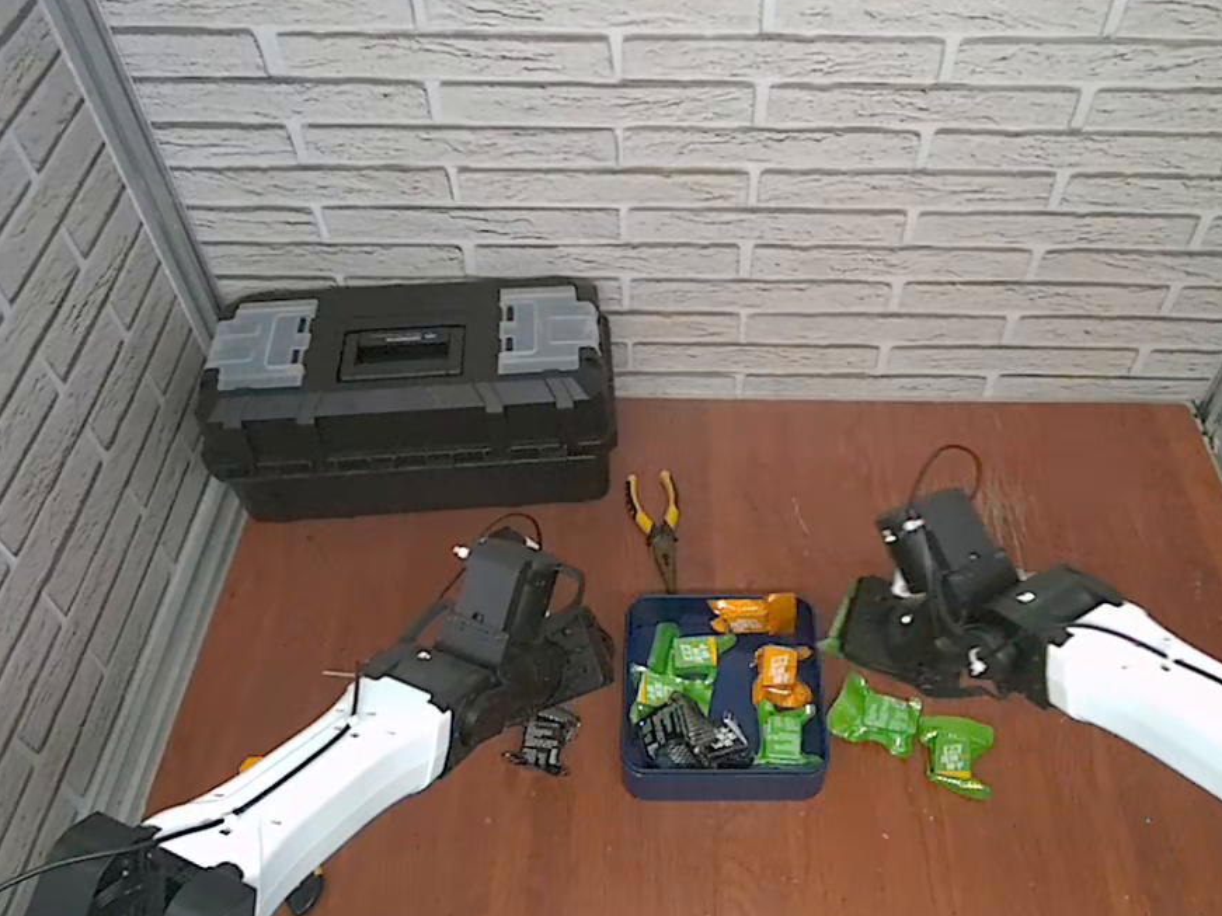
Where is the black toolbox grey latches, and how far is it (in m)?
(316, 399), 0.988 m
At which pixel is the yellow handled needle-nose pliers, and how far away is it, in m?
(662, 536), 1.103 m
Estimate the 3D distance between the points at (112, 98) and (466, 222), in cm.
33.8
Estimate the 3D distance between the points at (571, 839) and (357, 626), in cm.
31.9
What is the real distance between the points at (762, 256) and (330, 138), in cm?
45.8
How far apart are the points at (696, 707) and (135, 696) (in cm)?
57.6
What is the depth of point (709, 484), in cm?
115.5
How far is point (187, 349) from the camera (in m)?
1.131
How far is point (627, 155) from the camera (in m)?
1.023
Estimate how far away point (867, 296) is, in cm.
115.8
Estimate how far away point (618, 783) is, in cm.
91.7
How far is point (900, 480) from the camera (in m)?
1.162
